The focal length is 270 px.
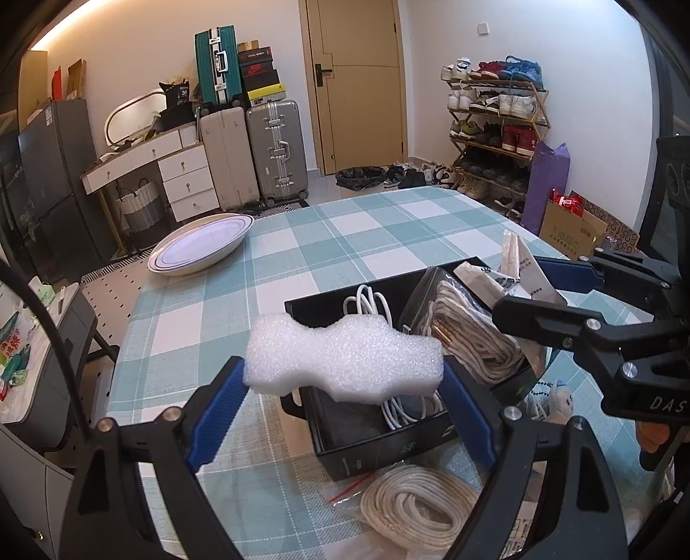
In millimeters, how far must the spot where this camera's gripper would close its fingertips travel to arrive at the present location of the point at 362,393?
29

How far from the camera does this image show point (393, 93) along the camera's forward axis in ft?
6.453

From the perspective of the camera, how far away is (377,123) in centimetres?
212.2

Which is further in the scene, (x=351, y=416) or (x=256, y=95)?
(x=256, y=95)

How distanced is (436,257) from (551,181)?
1.188 m

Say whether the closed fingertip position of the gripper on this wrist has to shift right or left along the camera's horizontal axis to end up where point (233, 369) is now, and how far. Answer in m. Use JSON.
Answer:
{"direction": "left", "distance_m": 0.045}

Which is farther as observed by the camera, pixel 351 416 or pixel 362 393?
pixel 351 416

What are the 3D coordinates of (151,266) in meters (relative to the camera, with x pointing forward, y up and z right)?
(0.351, 0.033, -0.316)

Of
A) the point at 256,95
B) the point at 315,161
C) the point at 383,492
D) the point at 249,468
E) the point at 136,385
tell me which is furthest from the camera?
the point at 315,161

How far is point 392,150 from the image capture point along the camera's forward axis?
2338 mm

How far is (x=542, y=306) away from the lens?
89 mm

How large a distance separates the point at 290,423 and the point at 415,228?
0.358 m

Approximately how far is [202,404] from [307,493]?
0.129 metres

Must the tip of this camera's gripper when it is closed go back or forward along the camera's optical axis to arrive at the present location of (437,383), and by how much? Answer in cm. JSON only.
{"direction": "back", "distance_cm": 2.7}

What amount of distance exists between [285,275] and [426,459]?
0.279 m

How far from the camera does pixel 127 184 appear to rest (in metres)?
1.472

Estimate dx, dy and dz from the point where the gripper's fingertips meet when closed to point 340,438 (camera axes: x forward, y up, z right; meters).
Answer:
(0.048, -0.081, -0.002)

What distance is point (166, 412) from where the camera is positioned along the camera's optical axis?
66 millimetres

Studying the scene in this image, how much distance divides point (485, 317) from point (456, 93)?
1747 mm

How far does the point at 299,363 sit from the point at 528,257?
0.140 metres

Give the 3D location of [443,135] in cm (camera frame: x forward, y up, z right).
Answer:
(186.1, 128.5, 85.1)

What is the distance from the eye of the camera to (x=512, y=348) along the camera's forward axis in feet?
0.516

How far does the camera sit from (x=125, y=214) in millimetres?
1369

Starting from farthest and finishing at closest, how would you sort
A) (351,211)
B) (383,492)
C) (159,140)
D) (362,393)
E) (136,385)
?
(159,140) > (351,211) > (136,385) > (383,492) > (362,393)

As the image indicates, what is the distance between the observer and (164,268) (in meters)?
0.334

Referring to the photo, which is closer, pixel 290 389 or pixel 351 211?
pixel 290 389

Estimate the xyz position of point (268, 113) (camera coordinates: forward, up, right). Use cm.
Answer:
(138.0, 110.3, -47.9)
